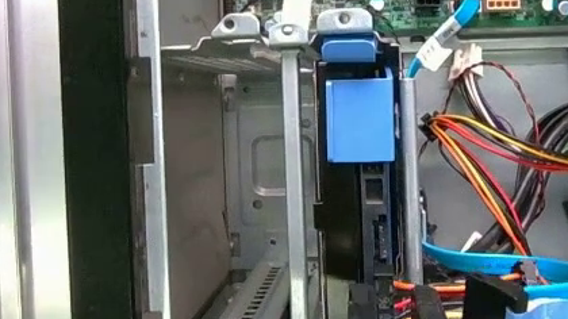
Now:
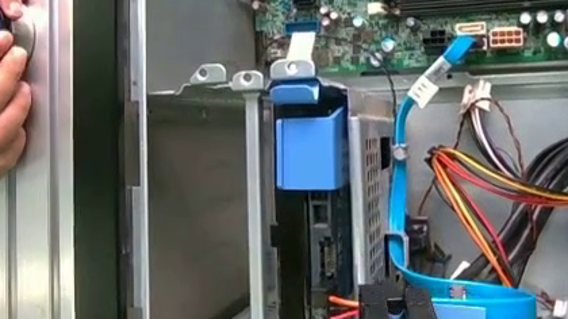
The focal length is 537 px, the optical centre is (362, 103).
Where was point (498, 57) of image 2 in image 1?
[490, 20]
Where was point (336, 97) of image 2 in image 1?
[384, 56]
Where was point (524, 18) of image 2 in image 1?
out of view
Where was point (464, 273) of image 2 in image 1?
[477, 245]
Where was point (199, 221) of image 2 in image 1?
[181, 201]
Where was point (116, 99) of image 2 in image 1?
[123, 53]
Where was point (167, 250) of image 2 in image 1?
hidden
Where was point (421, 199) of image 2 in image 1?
hidden
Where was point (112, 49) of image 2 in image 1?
out of view
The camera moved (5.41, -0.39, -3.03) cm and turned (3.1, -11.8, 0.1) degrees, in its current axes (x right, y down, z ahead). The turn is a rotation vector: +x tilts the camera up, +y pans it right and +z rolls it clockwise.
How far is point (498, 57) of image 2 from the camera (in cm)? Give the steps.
Same point in image 1: (490, 20)
Lens distortion: small
Without the rotation = (490, 20) rotated by (-3.1, 11.8, -0.1) degrees = (613, 44)
Shift in x = 613 - 498 = 115 px
Pixels from centre = 613 - 362 = 251 px
Depth = (focal length · move right - pixels from centre · move ahead) / shift = (537 · 5.41 - 251 · (-3.03)) / 115 = (2905.17 - (-760.53)) / 115 = 3665.7 / 115 = 31.9 cm
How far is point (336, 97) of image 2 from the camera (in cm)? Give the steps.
Same point in image 1: (384, 56)
Lens distortion: small
Without the rotation = (384, 56) rotated by (-3.1, 11.8, -0.1) degrees = (497, 84)
Shift in x = 497 - 336 = 161 px
Pixels from centre = 497 - 362 = 135 px
Depth = (focal length · move right - pixels from centre · move ahead) / shift = (537 · 5.41 - 135 · (-3.03)) / 161 = (2905.17 - (-409.05)) / 161 = 3314.22 / 161 = 20.6 cm
